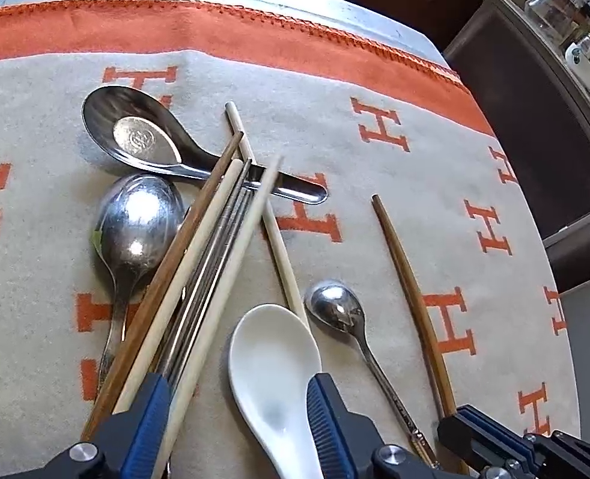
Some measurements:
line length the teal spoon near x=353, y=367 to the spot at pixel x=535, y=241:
Can't see any teal spoon
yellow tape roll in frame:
No
white spoon in frame:
Yes
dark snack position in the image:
Not in view
